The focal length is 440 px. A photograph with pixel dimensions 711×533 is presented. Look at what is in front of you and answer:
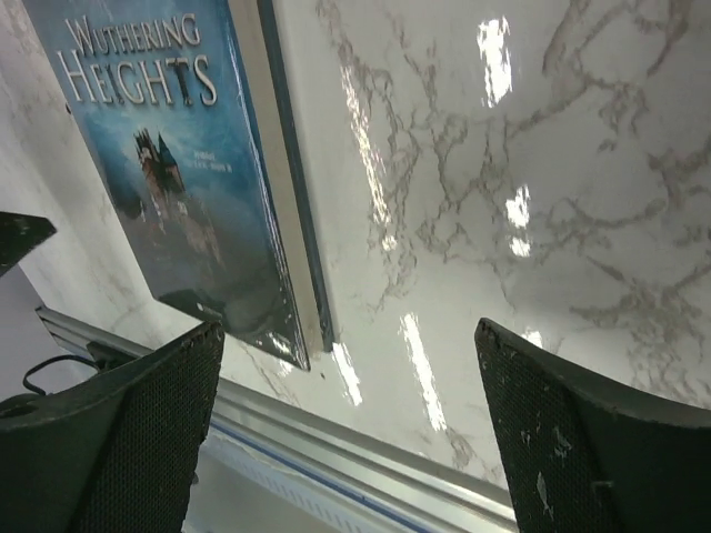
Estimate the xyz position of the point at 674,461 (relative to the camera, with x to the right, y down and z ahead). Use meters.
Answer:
(0.043, 0.026, 0.057)

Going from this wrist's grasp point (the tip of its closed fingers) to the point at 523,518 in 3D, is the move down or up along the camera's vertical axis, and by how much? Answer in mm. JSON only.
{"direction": "down", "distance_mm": 43}

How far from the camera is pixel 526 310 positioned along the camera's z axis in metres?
0.16

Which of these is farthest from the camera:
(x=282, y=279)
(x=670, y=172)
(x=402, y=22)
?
(x=282, y=279)

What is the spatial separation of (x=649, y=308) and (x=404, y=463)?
0.571 feet

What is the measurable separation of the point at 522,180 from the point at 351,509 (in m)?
0.29

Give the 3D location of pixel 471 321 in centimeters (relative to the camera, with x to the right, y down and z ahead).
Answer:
(4.7, 2.1, 17.3)

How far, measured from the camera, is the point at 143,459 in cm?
9.2

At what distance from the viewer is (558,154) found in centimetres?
12.4

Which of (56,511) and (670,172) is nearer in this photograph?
(56,511)

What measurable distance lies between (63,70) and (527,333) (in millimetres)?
255

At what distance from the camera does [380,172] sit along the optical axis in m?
0.16

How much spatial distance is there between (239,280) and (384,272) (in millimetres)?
78

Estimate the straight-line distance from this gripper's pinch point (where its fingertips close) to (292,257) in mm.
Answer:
59

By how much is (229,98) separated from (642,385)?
17.5 centimetres

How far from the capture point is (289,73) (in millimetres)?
165

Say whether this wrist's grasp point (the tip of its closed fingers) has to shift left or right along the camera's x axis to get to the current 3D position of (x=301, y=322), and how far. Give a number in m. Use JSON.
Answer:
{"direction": "left", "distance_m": 0.023}

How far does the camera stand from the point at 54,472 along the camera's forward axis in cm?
6.5

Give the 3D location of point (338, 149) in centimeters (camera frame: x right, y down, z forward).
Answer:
(-0.6, -4.6, 17.0)

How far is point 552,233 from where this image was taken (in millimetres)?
136

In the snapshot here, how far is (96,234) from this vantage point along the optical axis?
37.1 centimetres

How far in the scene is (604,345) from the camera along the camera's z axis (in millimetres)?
144

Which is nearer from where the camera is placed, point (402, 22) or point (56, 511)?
point (56, 511)

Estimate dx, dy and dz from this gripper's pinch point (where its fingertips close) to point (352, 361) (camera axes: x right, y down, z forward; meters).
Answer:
(0.002, 0.030, 0.086)

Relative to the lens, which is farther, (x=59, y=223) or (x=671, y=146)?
(x=59, y=223)

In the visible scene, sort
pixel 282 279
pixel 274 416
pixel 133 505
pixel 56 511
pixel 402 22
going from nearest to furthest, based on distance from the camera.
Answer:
pixel 56 511 → pixel 133 505 → pixel 402 22 → pixel 282 279 → pixel 274 416

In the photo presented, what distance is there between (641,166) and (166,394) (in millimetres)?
134
